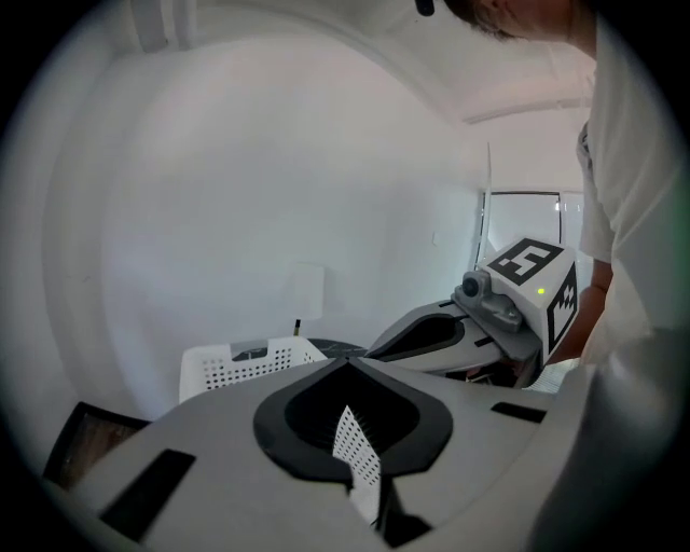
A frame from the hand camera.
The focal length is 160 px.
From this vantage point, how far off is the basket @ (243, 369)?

27.9 cm

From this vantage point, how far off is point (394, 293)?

96.5 cm

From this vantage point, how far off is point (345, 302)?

81.8 cm

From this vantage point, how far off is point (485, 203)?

140.0 cm

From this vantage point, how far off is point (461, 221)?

122.1 cm

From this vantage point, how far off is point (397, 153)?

79.4 cm

